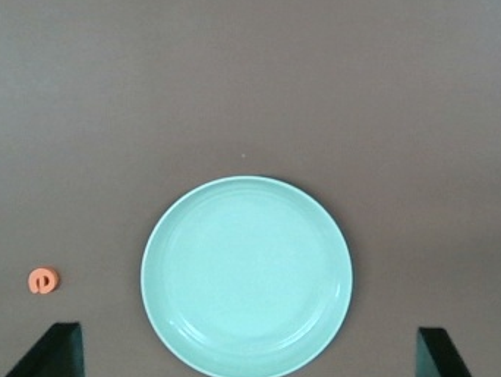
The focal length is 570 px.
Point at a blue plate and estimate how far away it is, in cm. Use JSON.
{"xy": [248, 276], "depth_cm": 55.5}
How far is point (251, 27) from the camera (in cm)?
54.2
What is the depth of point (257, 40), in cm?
54.2
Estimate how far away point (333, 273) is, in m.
0.55
